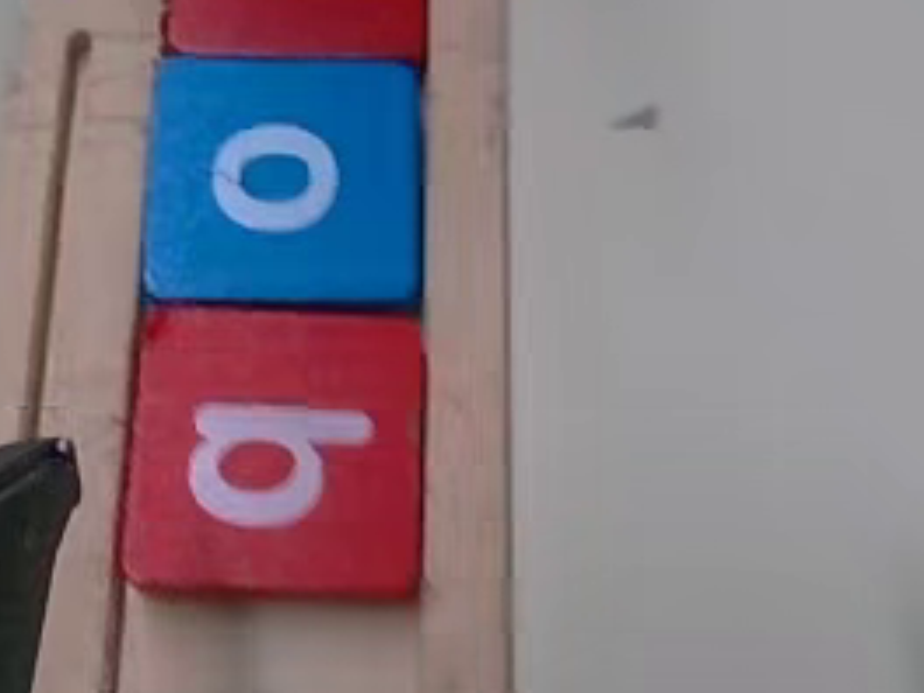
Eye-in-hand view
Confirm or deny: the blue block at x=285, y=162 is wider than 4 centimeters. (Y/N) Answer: N
